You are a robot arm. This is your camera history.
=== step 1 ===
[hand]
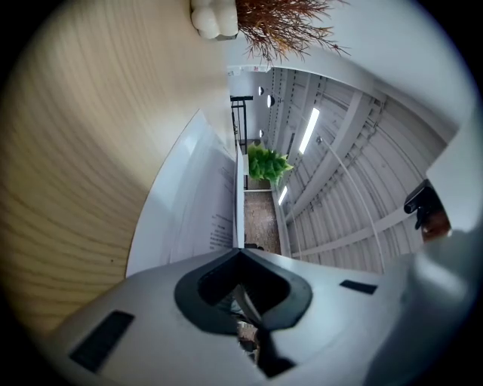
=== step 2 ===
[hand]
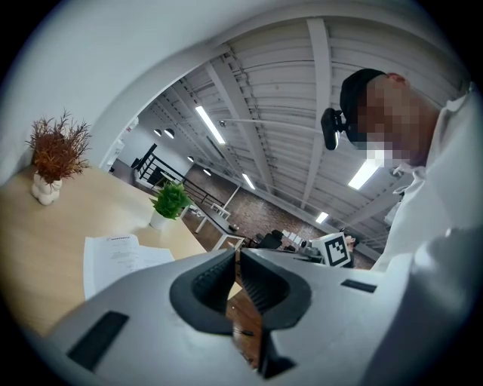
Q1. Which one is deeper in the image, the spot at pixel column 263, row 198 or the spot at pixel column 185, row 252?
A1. the spot at pixel column 263, row 198

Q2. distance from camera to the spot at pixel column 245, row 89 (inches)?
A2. 68.5 in

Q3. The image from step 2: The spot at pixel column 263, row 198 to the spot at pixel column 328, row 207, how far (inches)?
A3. 99.2 in

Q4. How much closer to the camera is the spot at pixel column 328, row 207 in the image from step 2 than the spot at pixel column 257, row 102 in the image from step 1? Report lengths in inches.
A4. 36.9 in

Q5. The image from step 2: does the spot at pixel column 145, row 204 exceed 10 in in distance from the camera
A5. yes

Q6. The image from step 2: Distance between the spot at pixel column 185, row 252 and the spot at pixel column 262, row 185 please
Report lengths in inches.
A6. 173.2 in

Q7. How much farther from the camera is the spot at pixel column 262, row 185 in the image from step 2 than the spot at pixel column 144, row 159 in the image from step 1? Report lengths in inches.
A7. 182.6 in

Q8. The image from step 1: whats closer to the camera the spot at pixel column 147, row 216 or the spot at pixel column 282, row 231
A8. the spot at pixel column 147, row 216

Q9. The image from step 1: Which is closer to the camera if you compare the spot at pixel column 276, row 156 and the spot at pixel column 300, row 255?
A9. the spot at pixel column 276, row 156

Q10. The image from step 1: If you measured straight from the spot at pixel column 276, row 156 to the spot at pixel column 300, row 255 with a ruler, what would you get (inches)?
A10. 152.6 in

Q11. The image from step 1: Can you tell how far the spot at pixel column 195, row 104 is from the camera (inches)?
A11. 6.4 in

